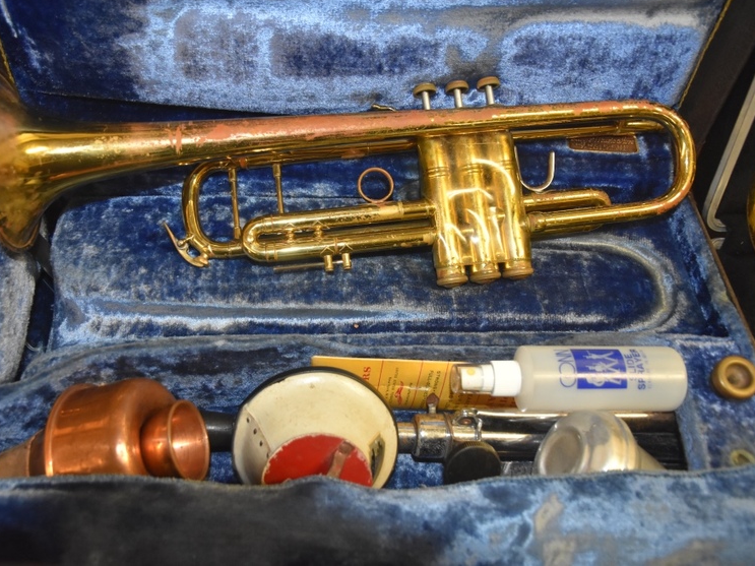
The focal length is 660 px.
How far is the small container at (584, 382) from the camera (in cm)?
39.5
